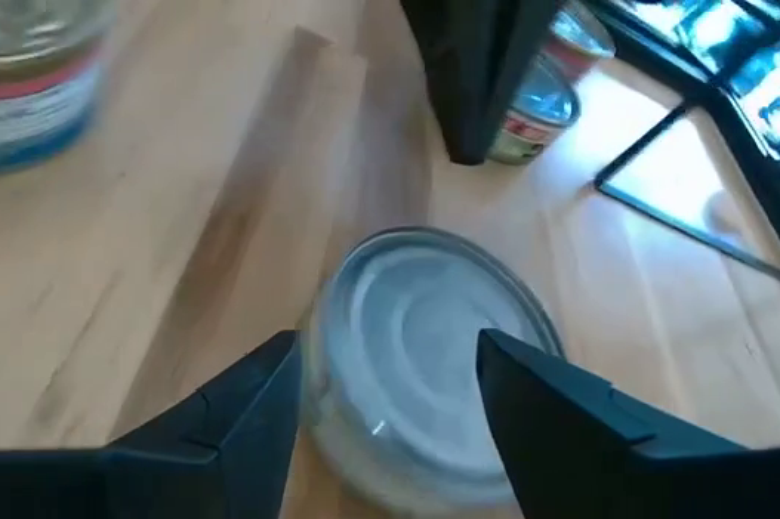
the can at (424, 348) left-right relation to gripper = Right.
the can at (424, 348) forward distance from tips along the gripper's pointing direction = 1.0 in.
